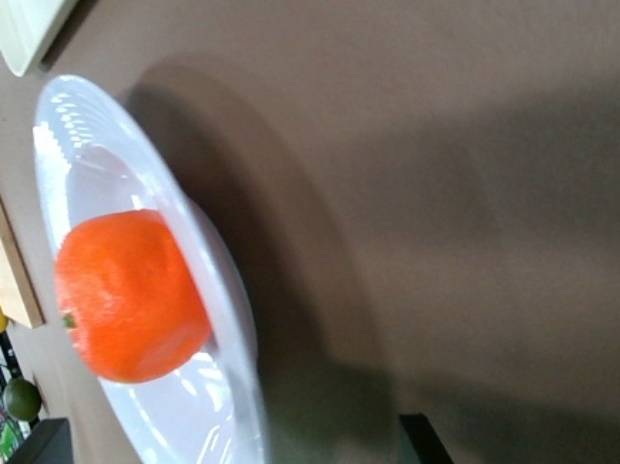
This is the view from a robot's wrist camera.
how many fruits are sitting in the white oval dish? there's just one fruit in the dish.
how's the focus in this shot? a bit soft and blurry
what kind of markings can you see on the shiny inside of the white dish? bright white light reflections
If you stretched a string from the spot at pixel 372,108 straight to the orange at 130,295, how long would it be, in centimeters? 11.6
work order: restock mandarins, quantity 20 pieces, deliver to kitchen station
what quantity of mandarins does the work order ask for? the work order asks for 20 pieces.
